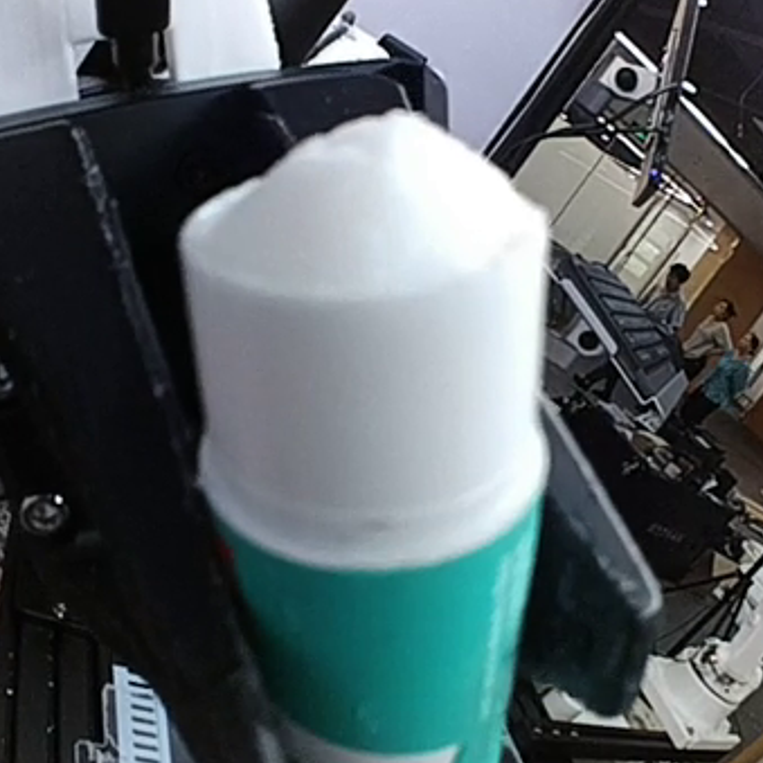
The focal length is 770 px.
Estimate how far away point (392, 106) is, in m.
0.112
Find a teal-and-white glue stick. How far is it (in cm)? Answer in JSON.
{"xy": [365, 280], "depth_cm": 4.1}
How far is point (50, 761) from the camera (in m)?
0.413
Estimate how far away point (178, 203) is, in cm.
10.5
